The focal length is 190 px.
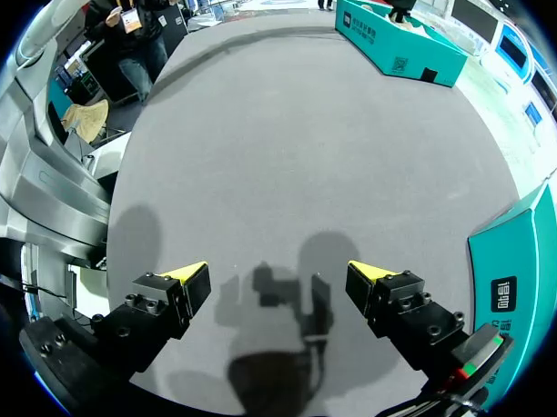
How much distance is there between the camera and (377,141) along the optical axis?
26.8 cm

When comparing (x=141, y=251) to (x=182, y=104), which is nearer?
(x=141, y=251)

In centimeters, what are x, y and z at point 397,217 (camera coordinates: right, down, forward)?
(16.1, 1.5, 22.6)

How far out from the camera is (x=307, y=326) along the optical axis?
0.636ft

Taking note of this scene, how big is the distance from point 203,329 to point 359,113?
16.29 inches

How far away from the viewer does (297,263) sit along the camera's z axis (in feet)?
0.724

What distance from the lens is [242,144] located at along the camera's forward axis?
0.927 feet

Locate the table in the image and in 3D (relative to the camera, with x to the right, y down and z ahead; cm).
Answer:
[301,151], at (3.4, -8.3, 27.0)

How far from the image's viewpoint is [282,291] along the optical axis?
21.1 cm

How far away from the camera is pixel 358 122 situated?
0.927 feet

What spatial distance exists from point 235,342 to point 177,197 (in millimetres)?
219

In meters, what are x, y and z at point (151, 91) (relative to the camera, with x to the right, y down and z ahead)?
(-0.361, -0.324, 0.380)

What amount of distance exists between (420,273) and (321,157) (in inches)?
8.66

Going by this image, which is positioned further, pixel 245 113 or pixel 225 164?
pixel 245 113

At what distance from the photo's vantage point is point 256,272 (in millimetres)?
221

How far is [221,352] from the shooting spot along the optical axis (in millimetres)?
187

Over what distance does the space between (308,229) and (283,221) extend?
0.033 m

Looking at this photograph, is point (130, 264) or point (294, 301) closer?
point (294, 301)
